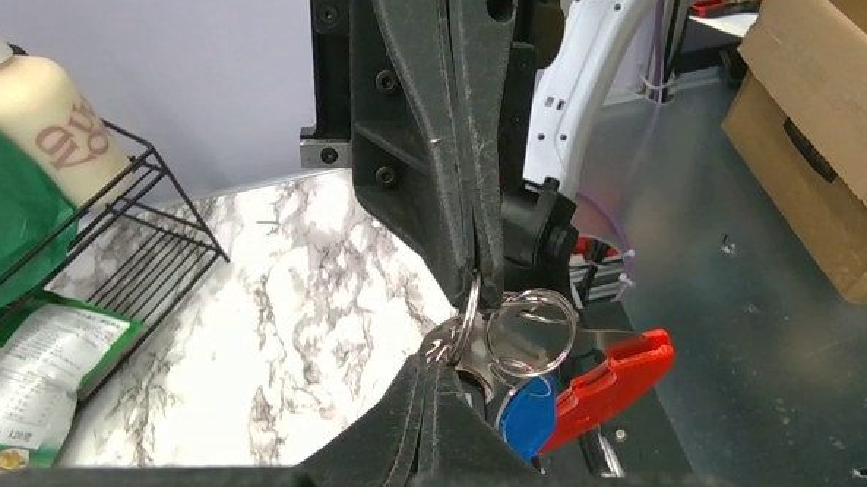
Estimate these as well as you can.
(1) Can you see if the blue tag seen at x=532, y=416 is left of the fingertips?
Options: No | Yes
Solution: No
